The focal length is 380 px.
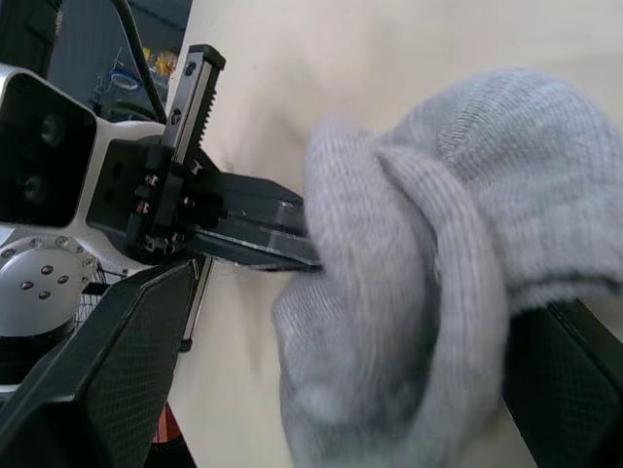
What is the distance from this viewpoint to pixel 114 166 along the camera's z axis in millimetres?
136

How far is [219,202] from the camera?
0.466 feet

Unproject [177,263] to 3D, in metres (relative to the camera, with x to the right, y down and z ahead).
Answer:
(-0.034, 0.008, 0.097)

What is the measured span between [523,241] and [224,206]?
10.0cm

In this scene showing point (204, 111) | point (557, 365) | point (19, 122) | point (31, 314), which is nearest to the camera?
point (557, 365)

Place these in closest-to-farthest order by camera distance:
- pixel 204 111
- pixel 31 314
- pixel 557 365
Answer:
pixel 557 365, pixel 204 111, pixel 31 314

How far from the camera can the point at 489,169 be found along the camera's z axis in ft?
0.246

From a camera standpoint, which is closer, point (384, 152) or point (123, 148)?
point (384, 152)

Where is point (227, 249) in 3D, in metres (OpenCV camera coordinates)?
(-0.029, 0.006, 0.133)

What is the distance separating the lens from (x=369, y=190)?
0.244ft

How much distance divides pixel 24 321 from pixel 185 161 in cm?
15.6

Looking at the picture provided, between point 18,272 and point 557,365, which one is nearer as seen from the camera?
point 557,365

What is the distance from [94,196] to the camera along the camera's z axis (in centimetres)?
13.8

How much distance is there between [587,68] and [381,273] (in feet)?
0.218

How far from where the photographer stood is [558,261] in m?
0.064

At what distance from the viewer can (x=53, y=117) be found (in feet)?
0.383

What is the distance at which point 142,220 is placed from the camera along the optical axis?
126mm

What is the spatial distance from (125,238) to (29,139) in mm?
40

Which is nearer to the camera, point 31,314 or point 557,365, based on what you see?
point 557,365

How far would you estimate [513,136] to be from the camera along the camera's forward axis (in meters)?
0.073

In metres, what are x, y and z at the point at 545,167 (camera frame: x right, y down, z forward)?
(0.042, -0.012, 0.068)

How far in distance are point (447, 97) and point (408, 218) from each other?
1.38 inches

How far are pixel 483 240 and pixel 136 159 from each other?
116 mm
